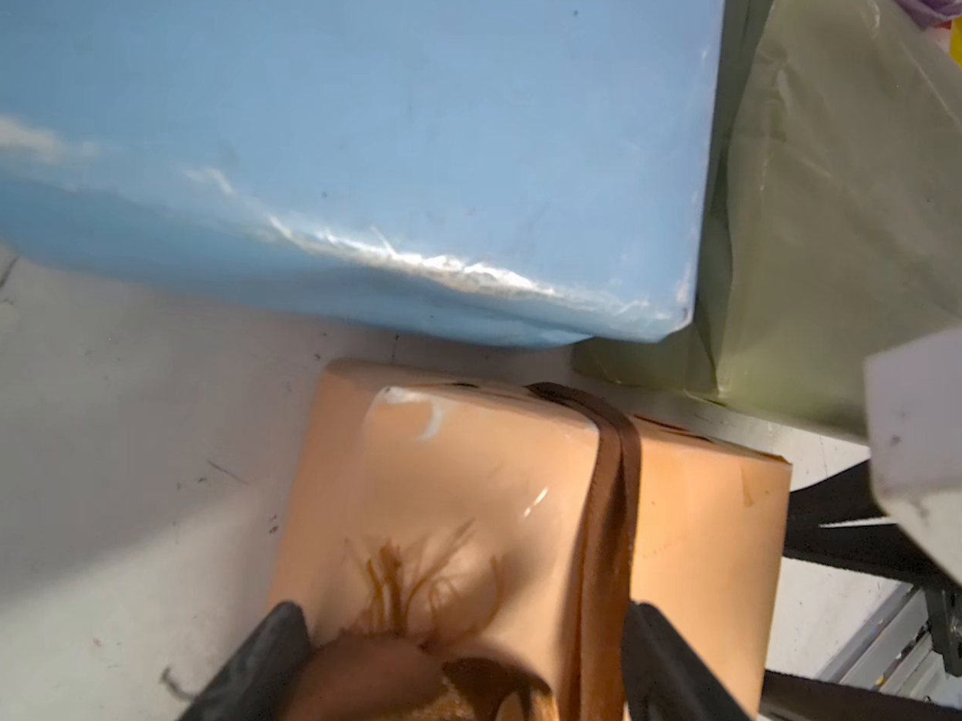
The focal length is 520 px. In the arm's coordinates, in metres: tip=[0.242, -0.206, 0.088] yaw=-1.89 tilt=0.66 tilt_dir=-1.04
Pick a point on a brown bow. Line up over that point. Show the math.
Brown bow: pixel (381, 682)
Where the gripper would land: (475, 632)
Offset right in the picture ≈ -0.021 m
Offset up in the picture ≈ 0.004 m
Picture right, in the arm's axes = (cos(yaw), sin(yaw)) = (cos(-1.89), sin(-1.89)) = (-0.314, -0.949)
Picture up, in the arm's axes = (-sin(yaw), cos(yaw)) = (0.949, -0.314)
Move = offset right * picture right + offset up * picture up = -0.021 * (-0.314, -0.949) + 0.004 * (0.949, -0.314) = (0.010, 0.019) m
New position = tip + move = (0.242, -0.206) + (0.010, 0.019) = (0.252, -0.187) m
Length of the move = sqrt(0.010^2 + 0.019^2) = 0.021 m
Lined up to begin with (within 0.02 m)? 0.021 >= 0.02, so no
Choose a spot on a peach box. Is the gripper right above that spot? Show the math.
Peach box: pixel (469, 460)
Where the gripper would land: (475, 632)
Offset right in the picture ≈ -0.003 m
Offset up in the picture ≈ 0.031 m
Picture right, in the arm's axes = (cos(yaw), sin(yaw)) = (cos(-1.89), sin(-1.89)) = (-0.314, -0.949)
Picture up, in the arm's axes = (-sin(yaw), cos(yaw)) = (0.949, -0.314)
Move = offset right * picture right + offset up * picture up = -0.003 * (-0.314, -0.949) + 0.031 * (0.949, -0.314) = (0.030, -0.007) m
New position = tip + move = (0.242, -0.206) + (0.030, -0.007) = (0.272, -0.213) m
Length of the move = sqrt(0.030^2 + (-0.007)^2) = 0.031 m
Lined up (within 0.02 m)? 0.031 >= 0.02, so no
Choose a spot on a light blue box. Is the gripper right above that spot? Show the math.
Light blue box: pixel (308, 88)
Where the gripper would land: (475, 632)
Offset right in the picture ≈ -0.031 m
Offset up in the picture ≈ 0.085 m
Picture right, in the arm's axes = (cos(yaw), sin(yaw)) = (cos(-1.89), sin(-1.89)) = (-0.314, -0.949)
Picture up, in the arm's axes = (-sin(yaw), cos(yaw)) = (0.949, -0.314)
Move = offset right * picture right + offset up * picture up = -0.031 * (-0.314, -0.949) + 0.085 * (0.949, -0.314) = (0.090, 0.003) m
New position = tip + move = (0.242, -0.206) + (0.090, 0.003) = (0.332, -0.203) m
Length of the move = sqrt(0.090^2 + 0.003^2) = 0.090 m
Lined up (within 0.02 m)? 0.090 >= 0.02, so no
